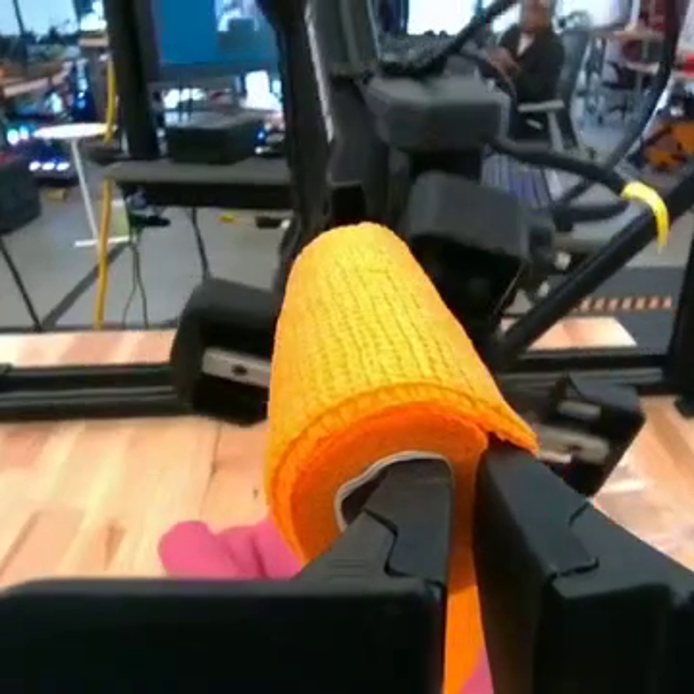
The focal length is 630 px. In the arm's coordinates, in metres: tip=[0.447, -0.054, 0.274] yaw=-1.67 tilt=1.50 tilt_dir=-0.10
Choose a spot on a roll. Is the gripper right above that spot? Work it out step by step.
Roll: at (382, 384)
Where the gripper would land: (456, 461)
Gap right in the image ~ -0.012 m
Gap up in the image ~ -0.006 m, after correcting for the viewing angle (in raw pixels, the point is above the landing spot)
Image right, in the arm's axes = (cos(yaw), sin(yaw)) = (cos(-1.67), sin(-1.67)) = (-0.099, -0.995)
Image up, in the arm's axes = (-sin(yaw), cos(yaw)) = (0.995, -0.099)
Move = gap right * image right + gap up * image up = -0.012 * (-0.099, -0.995) + (-0.006) * (0.995, -0.099) = (-0.005, 0.013) m
Target = tip + move = (0.447, -0.054) + (-0.005, 0.013) = (0.442, -0.041) m
Length of the move = sqrt((-0.005)**2 + 0.013**2) = 0.014 m
Lined up (within 0.02 m)? 0.014 < 0.02, so yes
